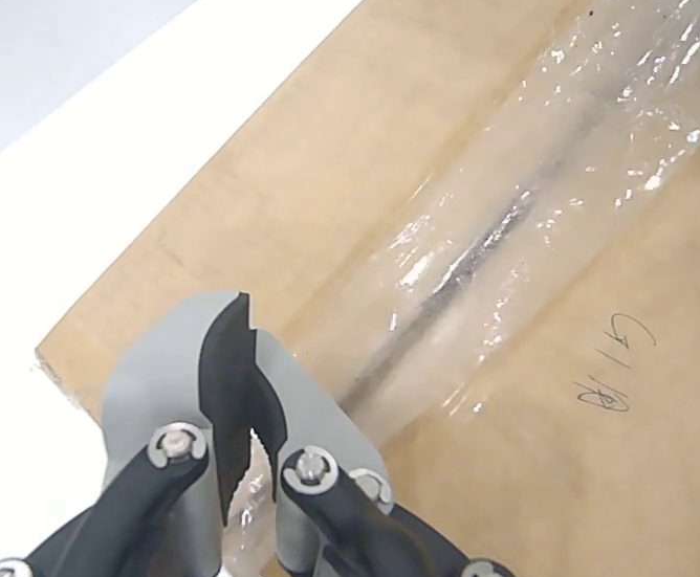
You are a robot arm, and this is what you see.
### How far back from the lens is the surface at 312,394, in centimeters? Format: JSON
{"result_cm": 10.8}

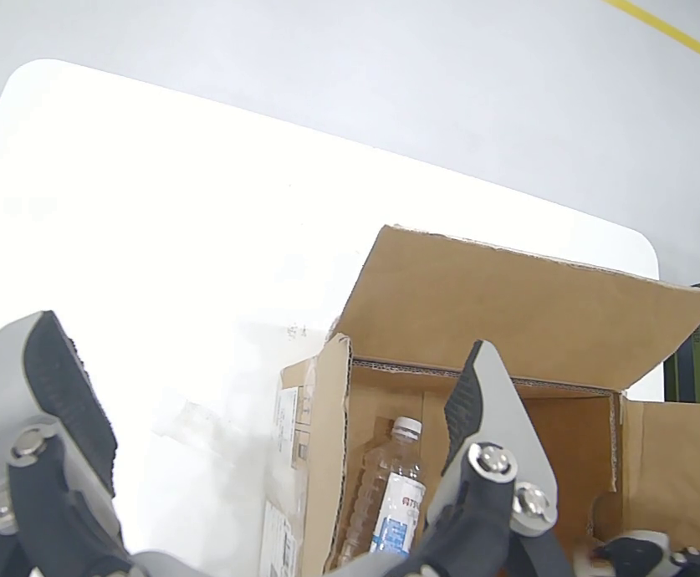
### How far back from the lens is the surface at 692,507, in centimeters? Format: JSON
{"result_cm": 38.0}

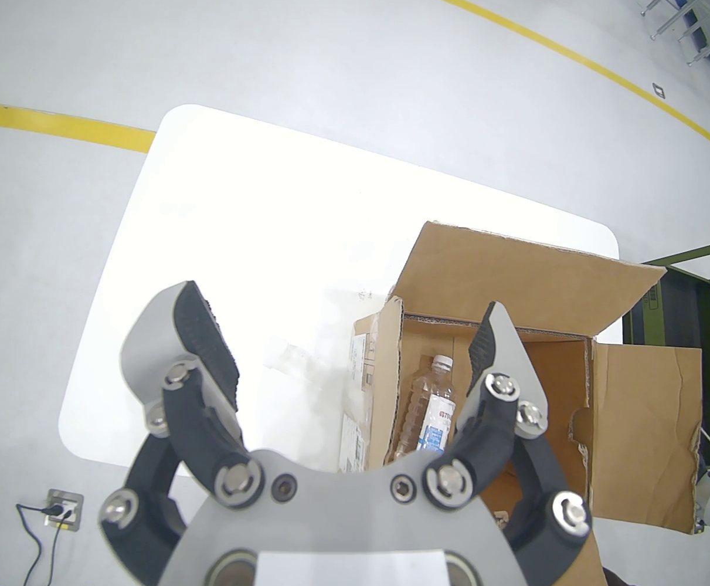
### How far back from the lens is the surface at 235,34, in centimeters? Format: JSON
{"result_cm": 121.2}

